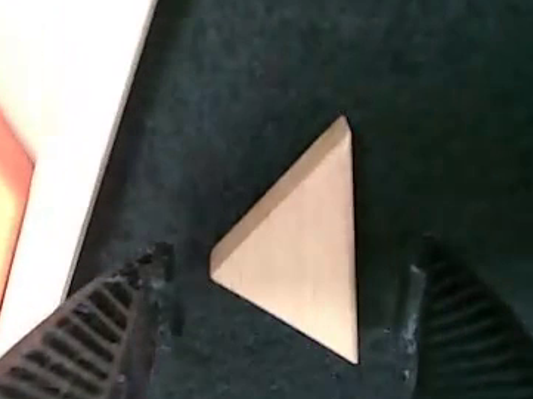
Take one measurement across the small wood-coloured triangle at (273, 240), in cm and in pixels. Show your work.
Real size ≈ 2.6 cm
Opposite edges: (218, 242), (355, 239)
Size in the image = √((355 − 218)² + (242 − 239)²) = 137 px
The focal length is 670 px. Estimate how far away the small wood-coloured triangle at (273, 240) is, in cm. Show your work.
Depth = focal length × real size ÷ size in the image = 670 × 2.6 ÷ 137 = 12.7 cm
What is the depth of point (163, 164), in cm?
11.9
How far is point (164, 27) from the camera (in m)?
0.11
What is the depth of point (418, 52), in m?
0.11
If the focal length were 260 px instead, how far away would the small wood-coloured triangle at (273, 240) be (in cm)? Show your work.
Depth = focal length × real size ÷ size in the image = 260 × 2.6 ÷ 137 = 4.9 cm
